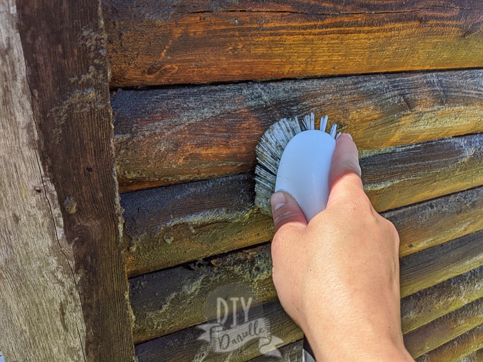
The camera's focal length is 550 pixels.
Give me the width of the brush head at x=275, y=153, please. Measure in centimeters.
5.7cm
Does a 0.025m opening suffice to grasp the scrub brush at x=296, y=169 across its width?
Nope
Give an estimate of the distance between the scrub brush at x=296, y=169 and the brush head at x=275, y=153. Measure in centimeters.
2.5cm
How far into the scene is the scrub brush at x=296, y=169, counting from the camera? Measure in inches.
16.3in
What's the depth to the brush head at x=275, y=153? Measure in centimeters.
42.8cm
